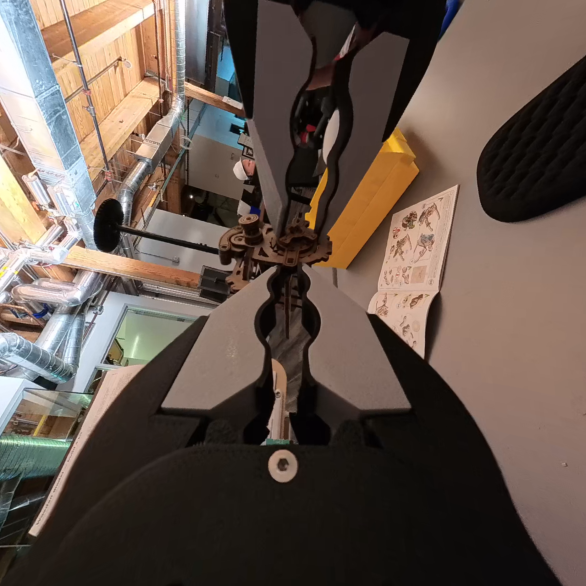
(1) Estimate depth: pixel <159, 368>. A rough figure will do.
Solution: Roughly 8 centimetres
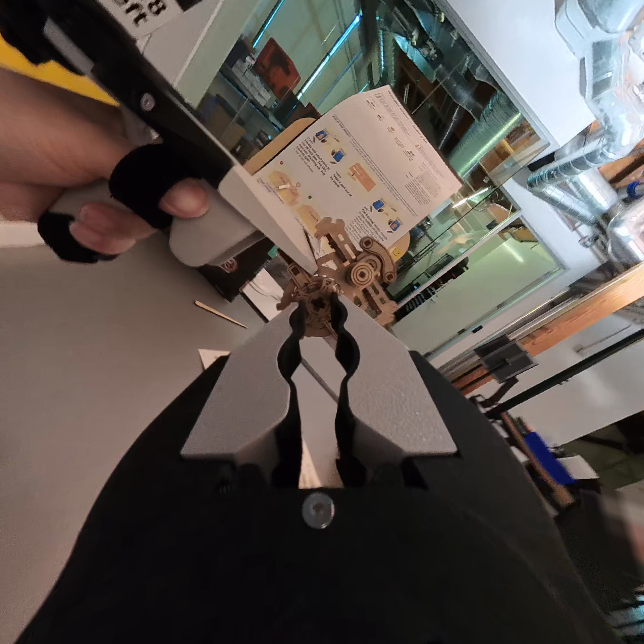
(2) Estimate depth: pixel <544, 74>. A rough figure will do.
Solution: Roughly 205 centimetres
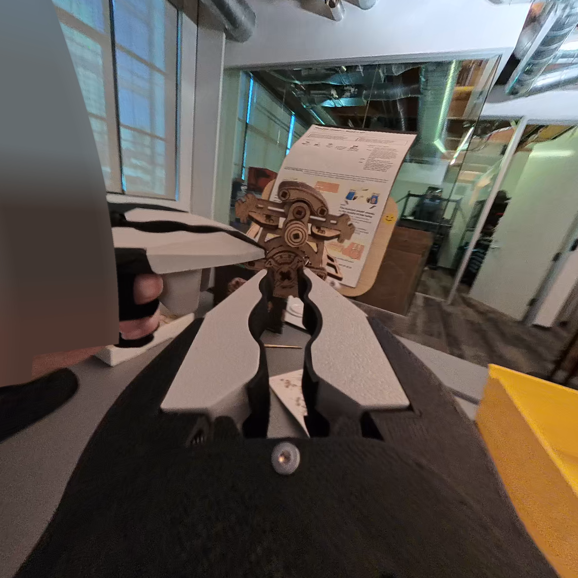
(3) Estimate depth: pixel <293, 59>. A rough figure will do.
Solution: Roughly 260 centimetres
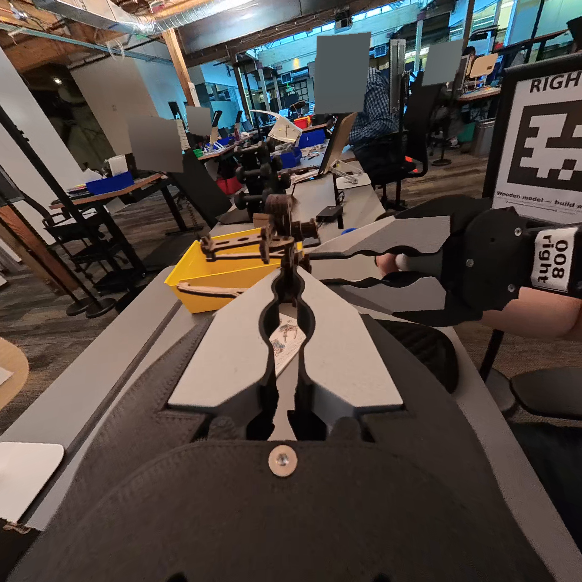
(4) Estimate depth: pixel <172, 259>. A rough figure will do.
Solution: Roughly 264 centimetres
